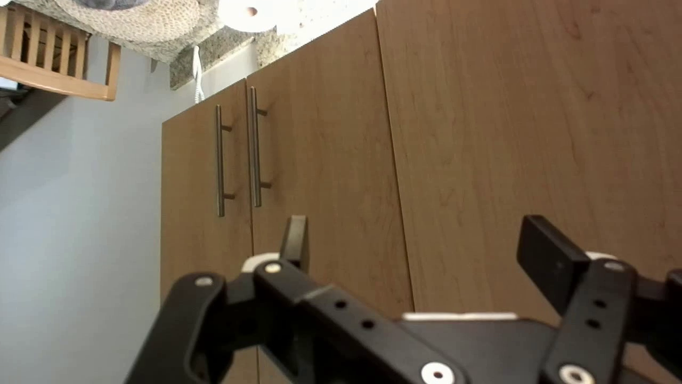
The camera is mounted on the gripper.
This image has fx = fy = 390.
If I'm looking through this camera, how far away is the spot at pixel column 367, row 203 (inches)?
20.5 inches

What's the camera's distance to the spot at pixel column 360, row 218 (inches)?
20.7 inches

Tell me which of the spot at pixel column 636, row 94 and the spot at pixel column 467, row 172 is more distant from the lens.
the spot at pixel column 467, row 172

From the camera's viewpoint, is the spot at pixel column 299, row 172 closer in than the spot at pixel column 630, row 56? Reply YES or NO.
NO

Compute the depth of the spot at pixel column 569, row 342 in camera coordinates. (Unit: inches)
3.1 inches

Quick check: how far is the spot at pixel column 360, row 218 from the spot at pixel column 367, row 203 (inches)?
0.9 inches

